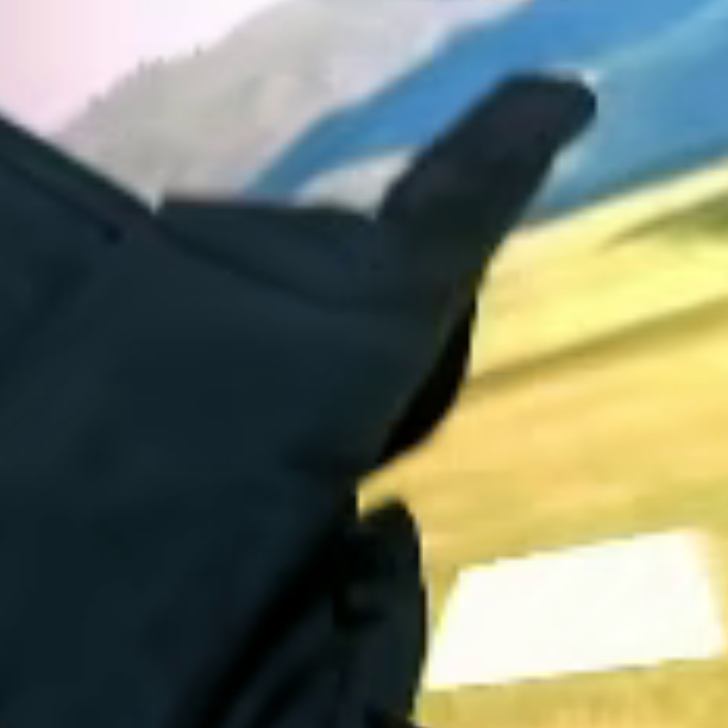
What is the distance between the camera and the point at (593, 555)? 32.8 cm
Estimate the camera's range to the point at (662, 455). 31.9 cm
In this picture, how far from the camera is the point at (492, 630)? 33.9 cm
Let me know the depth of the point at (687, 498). 31.8 cm
